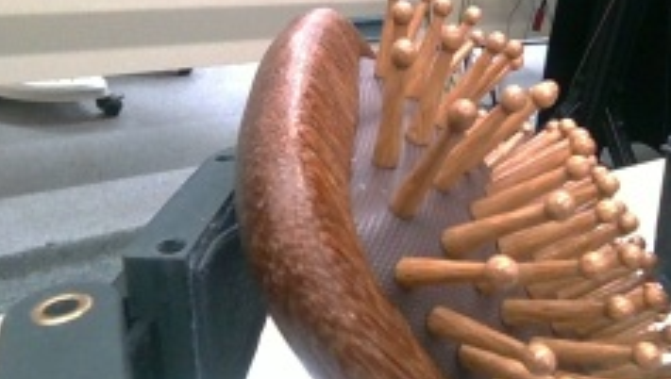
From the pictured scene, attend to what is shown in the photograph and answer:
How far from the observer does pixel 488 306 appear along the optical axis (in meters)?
0.065

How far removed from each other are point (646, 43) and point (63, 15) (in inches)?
47.46

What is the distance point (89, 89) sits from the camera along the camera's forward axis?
1.725 metres

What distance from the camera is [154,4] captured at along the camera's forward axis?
122.2cm

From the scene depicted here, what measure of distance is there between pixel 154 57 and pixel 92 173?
0.392 metres

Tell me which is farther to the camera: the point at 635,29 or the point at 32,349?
the point at 635,29

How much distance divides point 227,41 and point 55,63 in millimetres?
331

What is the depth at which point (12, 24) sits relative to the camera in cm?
115.4

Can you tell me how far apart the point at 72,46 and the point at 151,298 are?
4.186 feet

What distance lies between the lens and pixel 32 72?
1.221 meters

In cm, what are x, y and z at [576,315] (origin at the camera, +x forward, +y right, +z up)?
(6.5, 2.6, -1.4)

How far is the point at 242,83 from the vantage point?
2.005 metres

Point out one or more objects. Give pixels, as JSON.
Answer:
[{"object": "wooden hairbrush", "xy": [372, 272]}]

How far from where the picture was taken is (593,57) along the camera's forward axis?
1.299 meters

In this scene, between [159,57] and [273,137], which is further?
[159,57]

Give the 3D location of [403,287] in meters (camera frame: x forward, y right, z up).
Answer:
(0.063, 0.007, -0.010)

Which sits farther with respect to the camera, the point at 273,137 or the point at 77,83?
the point at 77,83

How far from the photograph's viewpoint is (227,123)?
5.830 ft
